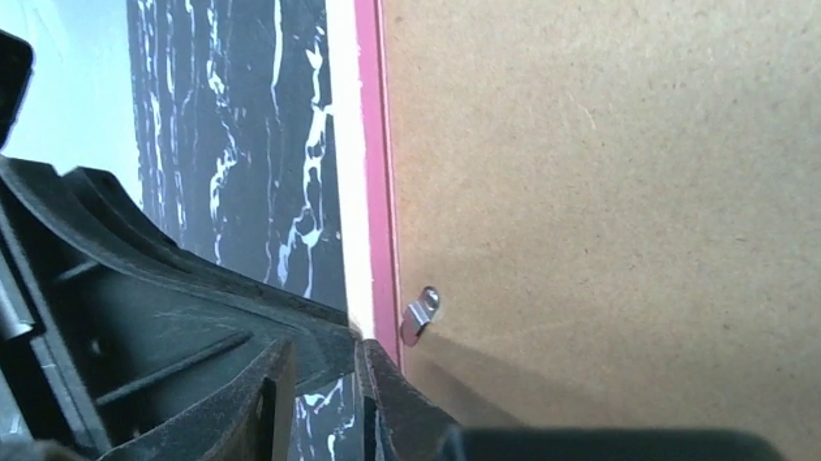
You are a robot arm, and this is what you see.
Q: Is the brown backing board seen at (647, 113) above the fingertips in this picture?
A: Yes.
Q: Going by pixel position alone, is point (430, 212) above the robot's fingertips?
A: Yes.
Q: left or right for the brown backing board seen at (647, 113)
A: Looks like right.
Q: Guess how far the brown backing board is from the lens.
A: The brown backing board sits about 100 millimeters away.
